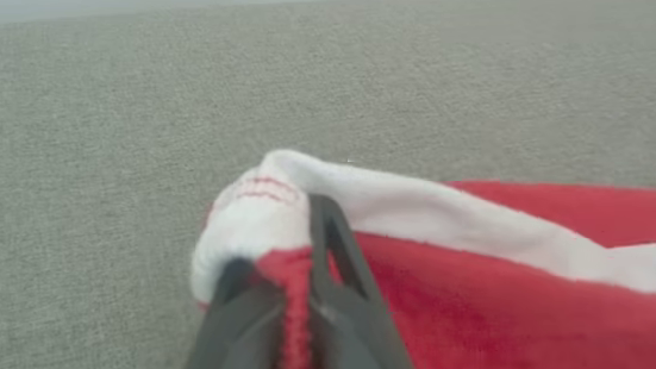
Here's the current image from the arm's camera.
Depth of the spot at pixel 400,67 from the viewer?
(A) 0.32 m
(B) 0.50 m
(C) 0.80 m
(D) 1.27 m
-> (A)
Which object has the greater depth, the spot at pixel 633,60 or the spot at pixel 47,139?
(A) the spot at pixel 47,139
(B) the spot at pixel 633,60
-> (B)
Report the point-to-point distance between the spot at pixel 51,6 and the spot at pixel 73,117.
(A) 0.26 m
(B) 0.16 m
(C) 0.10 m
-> (A)
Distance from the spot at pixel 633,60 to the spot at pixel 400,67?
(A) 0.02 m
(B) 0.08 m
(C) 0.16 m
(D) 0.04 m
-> (C)
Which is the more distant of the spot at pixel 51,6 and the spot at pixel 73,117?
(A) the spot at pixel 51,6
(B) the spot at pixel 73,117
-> (A)
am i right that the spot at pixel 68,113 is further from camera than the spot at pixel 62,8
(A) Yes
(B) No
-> (B)
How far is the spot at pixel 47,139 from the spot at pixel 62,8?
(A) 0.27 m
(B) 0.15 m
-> (A)
